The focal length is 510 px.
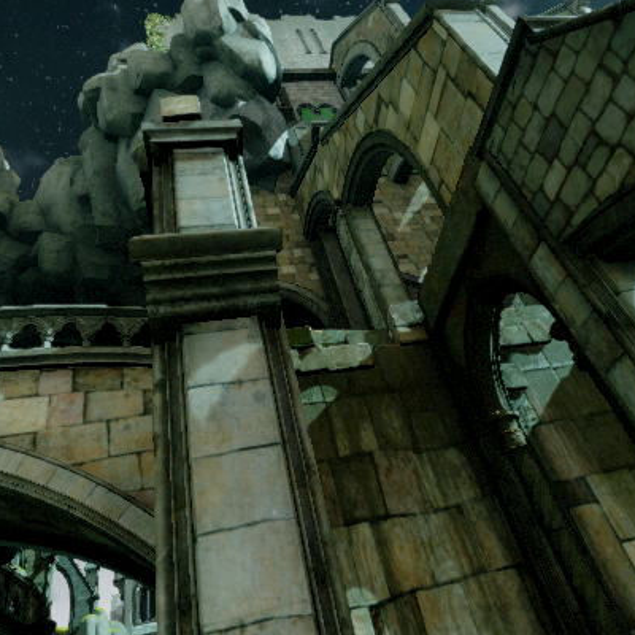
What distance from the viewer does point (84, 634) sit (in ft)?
141

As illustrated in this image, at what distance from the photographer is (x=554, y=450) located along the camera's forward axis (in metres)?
7.58

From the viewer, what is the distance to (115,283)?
74.6 feet

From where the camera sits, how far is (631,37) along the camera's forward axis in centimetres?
412

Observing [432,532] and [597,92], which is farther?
[432,532]

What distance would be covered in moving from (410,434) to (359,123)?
6901 mm

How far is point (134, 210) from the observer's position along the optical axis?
19.5 meters

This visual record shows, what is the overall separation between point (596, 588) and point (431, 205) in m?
16.1

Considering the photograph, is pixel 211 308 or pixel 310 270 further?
pixel 310 270

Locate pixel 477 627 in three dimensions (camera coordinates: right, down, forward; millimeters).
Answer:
(1888, 3665, 5982)

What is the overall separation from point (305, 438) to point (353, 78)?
26.0 metres

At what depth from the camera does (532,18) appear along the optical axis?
536cm

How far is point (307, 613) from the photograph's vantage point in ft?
7.35

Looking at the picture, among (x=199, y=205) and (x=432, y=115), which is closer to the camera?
(x=199, y=205)

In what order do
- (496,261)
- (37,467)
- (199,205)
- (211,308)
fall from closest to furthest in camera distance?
(211,308) < (199,205) < (496,261) < (37,467)

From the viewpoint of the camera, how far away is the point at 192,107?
198 inches

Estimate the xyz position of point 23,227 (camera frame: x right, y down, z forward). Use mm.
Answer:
(-14244, -4354, 24778)

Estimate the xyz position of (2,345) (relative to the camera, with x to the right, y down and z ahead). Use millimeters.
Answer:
(-5661, 495, 9207)

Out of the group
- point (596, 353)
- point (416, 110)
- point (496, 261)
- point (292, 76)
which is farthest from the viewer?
point (292, 76)

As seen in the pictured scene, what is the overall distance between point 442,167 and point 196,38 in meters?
17.3

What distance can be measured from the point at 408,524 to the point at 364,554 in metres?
0.73

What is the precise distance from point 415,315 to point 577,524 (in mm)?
3952

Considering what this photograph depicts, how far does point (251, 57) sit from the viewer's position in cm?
2012
